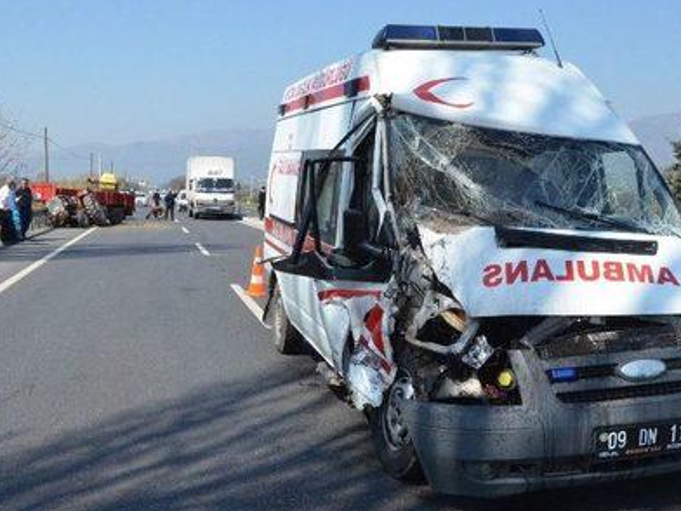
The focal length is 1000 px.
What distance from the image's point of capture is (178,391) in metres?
7.87

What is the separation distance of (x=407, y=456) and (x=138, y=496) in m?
1.45

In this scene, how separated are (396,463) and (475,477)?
80 centimetres

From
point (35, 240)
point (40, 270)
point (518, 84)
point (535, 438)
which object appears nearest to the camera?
point (535, 438)

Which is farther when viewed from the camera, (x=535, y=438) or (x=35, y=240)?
(x=35, y=240)

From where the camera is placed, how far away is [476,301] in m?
4.79

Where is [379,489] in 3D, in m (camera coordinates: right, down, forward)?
(0.21, 1.28, 5.45)

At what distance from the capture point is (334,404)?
7.41 metres

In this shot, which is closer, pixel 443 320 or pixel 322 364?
pixel 443 320

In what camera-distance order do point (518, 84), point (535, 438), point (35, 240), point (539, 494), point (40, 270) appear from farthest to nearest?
point (35, 240), point (40, 270), point (518, 84), point (539, 494), point (535, 438)

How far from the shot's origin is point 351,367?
597 centimetres

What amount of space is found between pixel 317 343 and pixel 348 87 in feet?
6.16

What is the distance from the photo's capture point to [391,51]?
6.82m

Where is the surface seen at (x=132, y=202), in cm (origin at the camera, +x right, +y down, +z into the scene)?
(-1031, -263, 5012)

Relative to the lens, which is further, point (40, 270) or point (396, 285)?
point (40, 270)

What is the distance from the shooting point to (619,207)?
6.01 m

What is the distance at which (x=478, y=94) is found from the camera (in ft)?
21.0

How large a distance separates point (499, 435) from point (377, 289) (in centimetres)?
127

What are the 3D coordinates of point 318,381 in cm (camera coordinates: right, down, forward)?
(-18, 104, 823)

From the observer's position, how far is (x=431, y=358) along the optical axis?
16.5 ft

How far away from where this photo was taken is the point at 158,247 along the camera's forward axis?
25.9m

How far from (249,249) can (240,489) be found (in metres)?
20.1

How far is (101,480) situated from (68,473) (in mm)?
249
